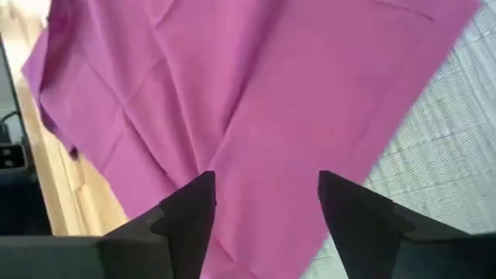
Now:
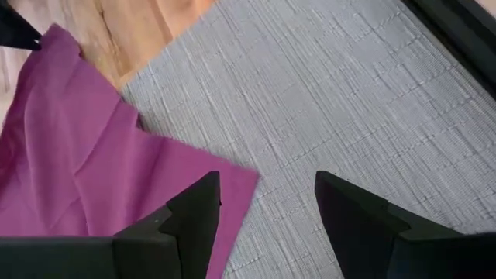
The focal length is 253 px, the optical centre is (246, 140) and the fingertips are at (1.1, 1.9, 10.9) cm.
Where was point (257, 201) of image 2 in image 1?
[462, 49]
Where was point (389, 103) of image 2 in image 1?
out of view
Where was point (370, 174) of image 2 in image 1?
out of view
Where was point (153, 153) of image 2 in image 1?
out of view
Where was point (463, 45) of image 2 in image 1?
out of view
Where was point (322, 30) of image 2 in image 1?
out of view
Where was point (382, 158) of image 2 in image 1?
out of view
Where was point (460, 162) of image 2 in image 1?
out of view
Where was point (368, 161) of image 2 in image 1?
out of view
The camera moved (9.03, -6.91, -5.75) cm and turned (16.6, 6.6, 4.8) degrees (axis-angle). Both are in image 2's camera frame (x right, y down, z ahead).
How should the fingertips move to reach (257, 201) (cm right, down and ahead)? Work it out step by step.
In image 1: (462, 49)
Lens distortion: small
Corrected for the turn = (462, 49) rotated by (-16.6, -6.6, -4.8) degrees = (401, 116)
Disparity in x = 401 - 257 = 144 px
Pixels from centre = 401 - 246 = 155 px
Depth = (focal length * move right - pixels from centre * move ahead) / disparity = (253 * 9.03 - 155 * (-5.75)) / 144 = (2284.59 - (-891.25)) / 144 = 3175.84 / 144 = 22.1 cm
Right of the camera = (x - centre x) * depth / focal length = (257 - 246) * 22.1 / 253 = 1.0 cm
Down from the camera = (y - centre y) * depth / focal length = (201 - 140) * 22.1 / 253 = 5.3 cm
From the fingertips = (right, down, depth) - fingertips = (1.0, 5.3, 22.1) - (1.1, 1.9, 10.9) = (-0.1, 3.4, 11.2) cm
Would closing now pinch that exact spot? no
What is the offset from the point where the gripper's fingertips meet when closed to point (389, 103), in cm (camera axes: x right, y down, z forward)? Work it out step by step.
In image 1: out of view, so can't triangulate
Depth by eye ~ 18.4 cm
Right of the camera = (x - centre x) * depth / focal length = (389 - 246) * 18.4 / 253 = 10.4 cm
Down from the camera = (y - centre y) * depth / focal length = (103 - 140) * 18.4 / 253 = -2.7 cm
From the fingertips = (right, down, depth) - fingertips = (10.4, -2.7, 18.4) - (1.1, 1.9, 10.9) = (9.3, -4.6, 7.5) cm
Would closing now pinch that exact spot? no
